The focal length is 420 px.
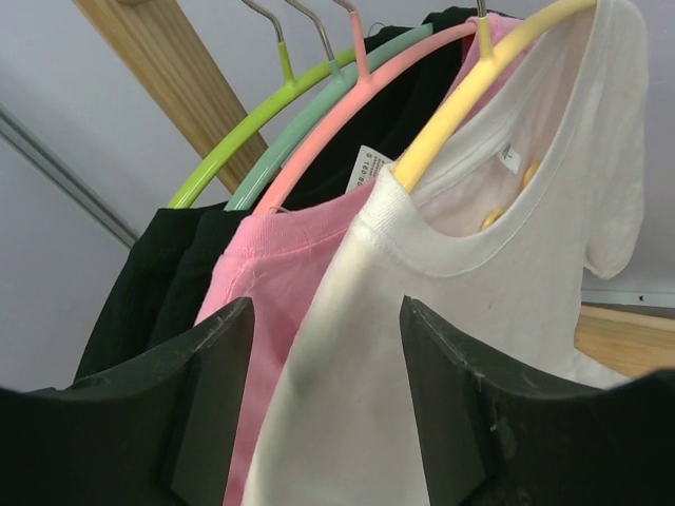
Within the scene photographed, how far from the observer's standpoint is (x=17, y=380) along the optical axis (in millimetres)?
655

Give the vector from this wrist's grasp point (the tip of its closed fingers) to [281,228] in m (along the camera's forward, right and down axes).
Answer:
(0.026, -0.019, -0.030)

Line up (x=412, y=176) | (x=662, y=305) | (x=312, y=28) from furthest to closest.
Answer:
(x=662, y=305) > (x=312, y=28) > (x=412, y=176)

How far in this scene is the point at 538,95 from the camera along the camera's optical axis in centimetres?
22.5

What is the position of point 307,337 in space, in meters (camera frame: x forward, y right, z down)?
(0.152, -0.009, 0.029)

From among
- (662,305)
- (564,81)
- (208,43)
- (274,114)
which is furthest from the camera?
(662,305)

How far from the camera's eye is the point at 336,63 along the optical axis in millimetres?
195

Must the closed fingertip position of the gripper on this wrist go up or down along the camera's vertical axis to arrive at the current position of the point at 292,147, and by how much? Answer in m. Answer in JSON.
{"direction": "up", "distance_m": 0.069}

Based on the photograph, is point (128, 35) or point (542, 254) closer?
point (128, 35)

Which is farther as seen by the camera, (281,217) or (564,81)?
(564,81)

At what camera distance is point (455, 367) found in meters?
0.085

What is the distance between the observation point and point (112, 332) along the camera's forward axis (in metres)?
0.191

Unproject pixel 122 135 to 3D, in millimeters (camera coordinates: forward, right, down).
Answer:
(614, -312, -183)

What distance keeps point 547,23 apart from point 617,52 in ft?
0.306

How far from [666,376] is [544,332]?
350 millimetres

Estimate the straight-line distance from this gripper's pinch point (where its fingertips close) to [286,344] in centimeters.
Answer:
5.0

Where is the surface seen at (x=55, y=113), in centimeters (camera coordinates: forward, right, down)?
(61.3, -41.4, -21.6)

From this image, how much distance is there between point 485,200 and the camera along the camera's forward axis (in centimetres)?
22.2

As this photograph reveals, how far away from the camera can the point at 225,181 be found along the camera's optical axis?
8.21 inches

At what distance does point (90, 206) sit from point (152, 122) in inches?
10.88

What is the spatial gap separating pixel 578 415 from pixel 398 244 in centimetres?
11.7

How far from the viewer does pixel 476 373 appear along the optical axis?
0.259 feet

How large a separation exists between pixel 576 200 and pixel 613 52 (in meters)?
0.092

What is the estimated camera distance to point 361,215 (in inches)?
6.04

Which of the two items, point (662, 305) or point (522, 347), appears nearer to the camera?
point (522, 347)

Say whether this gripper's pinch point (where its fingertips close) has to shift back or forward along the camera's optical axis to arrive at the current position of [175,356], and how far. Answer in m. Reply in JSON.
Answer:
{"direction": "back", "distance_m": 0.059}

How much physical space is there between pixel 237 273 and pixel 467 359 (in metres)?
0.106
